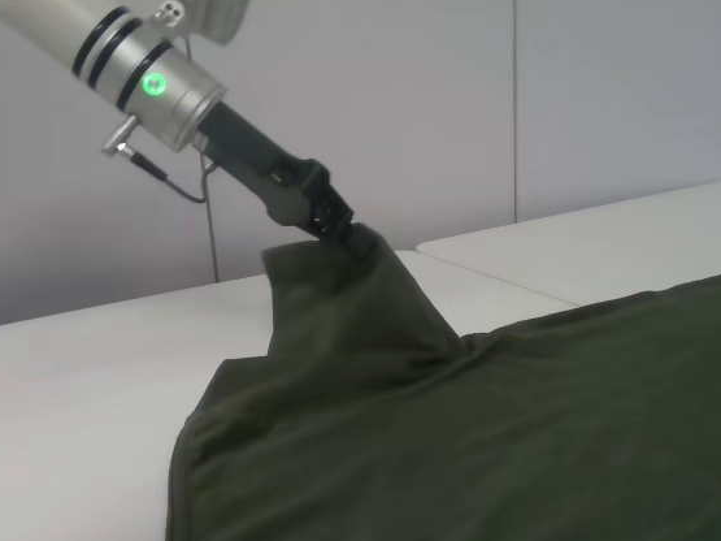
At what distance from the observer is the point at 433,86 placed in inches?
37.12

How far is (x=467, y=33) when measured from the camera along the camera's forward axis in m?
0.943

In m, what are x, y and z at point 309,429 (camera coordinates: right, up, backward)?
(-0.029, -0.093, -0.460)

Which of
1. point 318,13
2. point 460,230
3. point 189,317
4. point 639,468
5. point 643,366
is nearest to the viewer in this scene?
point 639,468

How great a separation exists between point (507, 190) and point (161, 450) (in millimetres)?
672

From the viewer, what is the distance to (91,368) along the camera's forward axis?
23.88 inches

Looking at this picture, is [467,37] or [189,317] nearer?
[189,317]

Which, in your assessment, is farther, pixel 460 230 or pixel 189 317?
pixel 460 230

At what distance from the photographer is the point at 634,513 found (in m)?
0.365

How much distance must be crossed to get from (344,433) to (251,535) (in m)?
0.101

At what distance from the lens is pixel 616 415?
465mm

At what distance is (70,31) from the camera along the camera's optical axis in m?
0.546

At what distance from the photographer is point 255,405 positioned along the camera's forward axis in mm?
486

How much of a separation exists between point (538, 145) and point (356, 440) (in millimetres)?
678

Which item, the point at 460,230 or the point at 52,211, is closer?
the point at 52,211

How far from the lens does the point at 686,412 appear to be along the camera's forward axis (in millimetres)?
463

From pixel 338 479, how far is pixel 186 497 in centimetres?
7.7

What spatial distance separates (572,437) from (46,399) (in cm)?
35.3

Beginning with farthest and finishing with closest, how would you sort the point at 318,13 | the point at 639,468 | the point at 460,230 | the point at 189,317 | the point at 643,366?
the point at 460,230, the point at 318,13, the point at 189,317, the point at 643,366, the point at 639,468

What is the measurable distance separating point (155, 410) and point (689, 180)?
90.3 centimetres

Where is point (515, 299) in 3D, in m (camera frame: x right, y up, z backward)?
(0.138, -0.026, -0.700)

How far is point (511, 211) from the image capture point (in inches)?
40.90

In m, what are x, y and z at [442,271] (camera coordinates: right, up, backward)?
(0.084, -0.001, -0.808)
